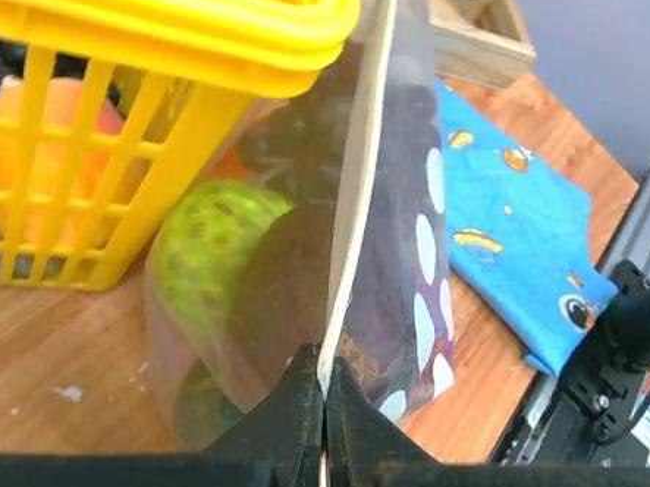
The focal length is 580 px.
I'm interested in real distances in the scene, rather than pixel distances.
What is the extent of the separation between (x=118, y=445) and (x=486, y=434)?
0.261 m

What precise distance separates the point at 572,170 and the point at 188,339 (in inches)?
21.79

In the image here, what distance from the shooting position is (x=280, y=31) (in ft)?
0.484

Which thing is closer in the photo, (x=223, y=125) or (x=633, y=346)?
(x=223, y=125)

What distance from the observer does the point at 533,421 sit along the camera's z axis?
44.4 centimetres

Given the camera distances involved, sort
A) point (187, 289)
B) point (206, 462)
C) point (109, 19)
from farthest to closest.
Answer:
point (187, 289) → point (109, 19) → point (206, 462)

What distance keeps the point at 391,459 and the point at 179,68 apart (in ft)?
0.381

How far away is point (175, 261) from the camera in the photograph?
22.5 cm

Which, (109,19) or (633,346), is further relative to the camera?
(633,346)

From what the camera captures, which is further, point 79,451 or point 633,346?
point 633,346

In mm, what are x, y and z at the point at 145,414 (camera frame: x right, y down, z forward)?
(-101, 97, 317)

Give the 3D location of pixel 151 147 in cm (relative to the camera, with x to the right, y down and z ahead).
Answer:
(-6.0, -3.3, 20.3)

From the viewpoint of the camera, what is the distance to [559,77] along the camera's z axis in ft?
2.455

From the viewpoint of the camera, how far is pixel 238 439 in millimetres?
84

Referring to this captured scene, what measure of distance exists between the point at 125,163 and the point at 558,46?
2.201 feet

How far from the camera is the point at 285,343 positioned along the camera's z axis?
17.1cm

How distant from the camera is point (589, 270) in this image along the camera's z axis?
54.8 centimetres

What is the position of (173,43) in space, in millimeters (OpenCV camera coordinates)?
(-37, -49, 145)

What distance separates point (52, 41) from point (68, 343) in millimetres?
221

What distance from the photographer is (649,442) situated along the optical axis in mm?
485

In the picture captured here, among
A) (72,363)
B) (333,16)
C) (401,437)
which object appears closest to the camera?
(401,437)

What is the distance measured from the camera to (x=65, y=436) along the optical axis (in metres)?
0.294

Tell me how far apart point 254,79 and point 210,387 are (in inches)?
4.23
